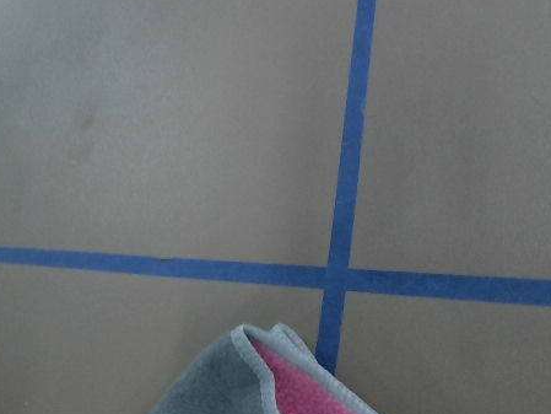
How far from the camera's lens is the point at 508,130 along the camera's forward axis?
238 millimetres

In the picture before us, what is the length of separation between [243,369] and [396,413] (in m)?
0.061

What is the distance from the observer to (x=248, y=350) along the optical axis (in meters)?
0.218

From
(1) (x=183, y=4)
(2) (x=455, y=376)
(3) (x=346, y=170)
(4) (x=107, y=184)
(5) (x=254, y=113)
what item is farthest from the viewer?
(1) (x=183, y=4)

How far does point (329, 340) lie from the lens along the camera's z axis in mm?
239

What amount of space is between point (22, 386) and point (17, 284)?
60mm

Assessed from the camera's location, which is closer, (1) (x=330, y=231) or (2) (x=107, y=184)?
(1) (x=330, y=231)

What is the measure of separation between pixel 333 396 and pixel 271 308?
55 millimetres

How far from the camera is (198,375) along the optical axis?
22.5cm

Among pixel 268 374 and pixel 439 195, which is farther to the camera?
pixel 439 195

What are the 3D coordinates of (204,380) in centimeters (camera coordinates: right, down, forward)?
(-2.8, 6.9, 22.5)

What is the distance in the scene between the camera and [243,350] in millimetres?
218

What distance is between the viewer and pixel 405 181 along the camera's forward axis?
250 mm

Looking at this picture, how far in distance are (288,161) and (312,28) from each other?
78mm

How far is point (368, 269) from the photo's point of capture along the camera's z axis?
0.242 metres

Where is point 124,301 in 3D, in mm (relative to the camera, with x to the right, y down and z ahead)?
(-78, 49, 292)

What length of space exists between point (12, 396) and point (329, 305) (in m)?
0.183

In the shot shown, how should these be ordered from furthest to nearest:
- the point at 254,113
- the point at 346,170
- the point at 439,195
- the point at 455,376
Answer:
1. the point at 254,113
2. the point at 346,170
3. the point at 439,195
4. the point at 455,376

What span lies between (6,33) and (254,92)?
24.0 cm

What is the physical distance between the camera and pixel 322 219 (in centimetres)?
26.0

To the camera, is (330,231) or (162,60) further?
(162,60)

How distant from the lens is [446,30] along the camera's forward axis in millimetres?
268

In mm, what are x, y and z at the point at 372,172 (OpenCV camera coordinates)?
(44, -16, 258)
